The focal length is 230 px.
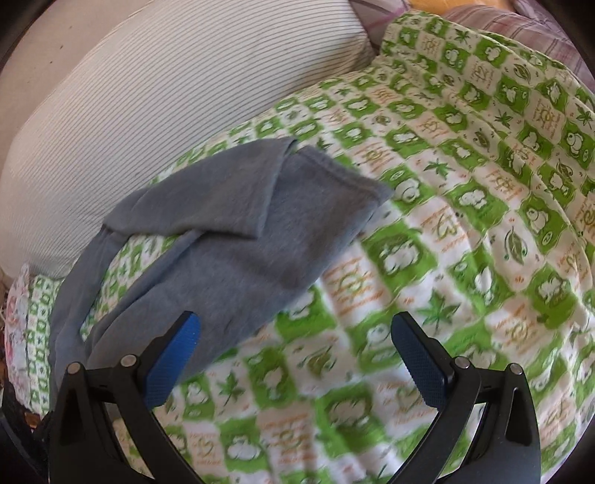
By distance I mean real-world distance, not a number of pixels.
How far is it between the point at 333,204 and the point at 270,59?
0.357 meters

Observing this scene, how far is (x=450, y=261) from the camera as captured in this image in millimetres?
132

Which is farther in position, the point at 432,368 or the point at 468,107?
the point at 468,107

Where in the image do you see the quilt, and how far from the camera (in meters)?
(465, 231), 0.135 meters

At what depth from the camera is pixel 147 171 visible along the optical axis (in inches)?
16.55

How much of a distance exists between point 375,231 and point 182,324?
0.144 m

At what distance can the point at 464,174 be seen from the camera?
0.157 metres

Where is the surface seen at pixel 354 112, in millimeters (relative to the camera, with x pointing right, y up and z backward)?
(80, 182, -266)

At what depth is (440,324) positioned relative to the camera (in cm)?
11.9

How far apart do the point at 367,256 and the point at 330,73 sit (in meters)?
0.420

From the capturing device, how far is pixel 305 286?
0.542 ft

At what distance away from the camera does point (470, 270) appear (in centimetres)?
12.2

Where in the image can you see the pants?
[238,238]

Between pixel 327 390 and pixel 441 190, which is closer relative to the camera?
pixel 327 390

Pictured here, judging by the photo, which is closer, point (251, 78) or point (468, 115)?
point (468, 115)

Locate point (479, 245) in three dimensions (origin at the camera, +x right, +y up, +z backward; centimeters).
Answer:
(13.1, 0.1, -12.5)

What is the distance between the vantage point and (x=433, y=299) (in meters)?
0.128

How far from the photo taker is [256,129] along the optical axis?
12.82 inches

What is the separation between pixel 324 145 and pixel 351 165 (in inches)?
2.14
